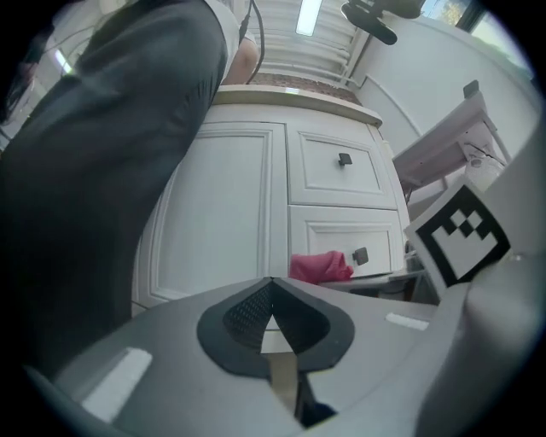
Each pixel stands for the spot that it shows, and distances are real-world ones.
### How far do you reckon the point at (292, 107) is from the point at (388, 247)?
about 0.446 m

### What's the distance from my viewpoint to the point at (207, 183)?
about 0.235 m

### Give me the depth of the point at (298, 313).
about 0.072 m

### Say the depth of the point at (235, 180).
about 0.240 m

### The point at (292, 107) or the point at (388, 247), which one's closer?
the point at (388, 247)

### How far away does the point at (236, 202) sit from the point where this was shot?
about 0.229 m

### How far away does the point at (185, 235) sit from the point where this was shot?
about 0.207 m

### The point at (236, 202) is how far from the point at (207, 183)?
about 0.074 m

